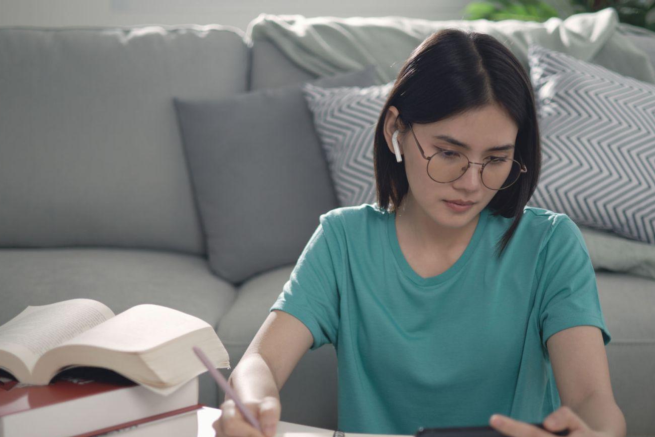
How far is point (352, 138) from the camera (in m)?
1.77
